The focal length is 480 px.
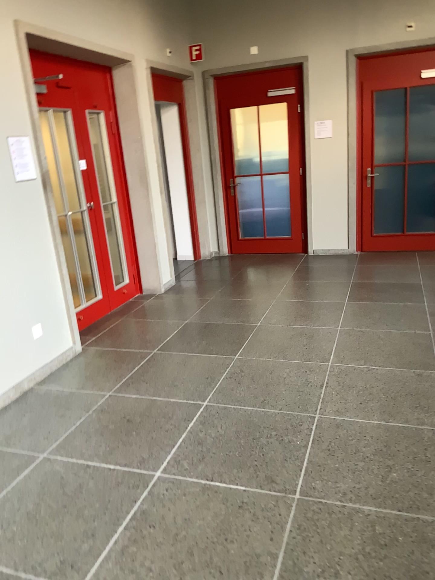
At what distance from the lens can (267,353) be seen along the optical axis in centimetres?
365

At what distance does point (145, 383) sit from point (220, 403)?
63 cm

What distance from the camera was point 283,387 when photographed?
3125 millimetres

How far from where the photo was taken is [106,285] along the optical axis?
484 centimetres

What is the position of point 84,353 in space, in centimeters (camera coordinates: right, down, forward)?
(-110, 53, 394)

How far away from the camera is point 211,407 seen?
295cm

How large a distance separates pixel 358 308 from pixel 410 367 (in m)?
1.23

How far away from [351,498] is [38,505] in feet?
4.71

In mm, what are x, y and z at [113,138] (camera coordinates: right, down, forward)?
(-1076, -1537, 4934)

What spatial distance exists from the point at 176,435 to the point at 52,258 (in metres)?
1.77

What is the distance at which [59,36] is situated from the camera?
149 inches

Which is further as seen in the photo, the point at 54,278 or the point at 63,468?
the point at 54,278

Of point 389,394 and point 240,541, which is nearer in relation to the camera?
point 240,541

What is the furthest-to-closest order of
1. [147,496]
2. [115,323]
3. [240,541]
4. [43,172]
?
1. [115,323]
2. [43,172]
3. [147,496]
4. [240,541]

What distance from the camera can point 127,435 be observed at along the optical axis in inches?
108

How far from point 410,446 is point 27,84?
3315mm

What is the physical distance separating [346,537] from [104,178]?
3.93m

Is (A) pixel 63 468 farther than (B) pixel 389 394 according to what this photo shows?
No

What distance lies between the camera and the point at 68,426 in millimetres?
2895

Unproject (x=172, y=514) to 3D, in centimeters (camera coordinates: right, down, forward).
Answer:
(-20, 99, 212)

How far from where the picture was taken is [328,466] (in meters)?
2.33

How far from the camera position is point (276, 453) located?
247 centimetres

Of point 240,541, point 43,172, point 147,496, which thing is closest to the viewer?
point 240,541
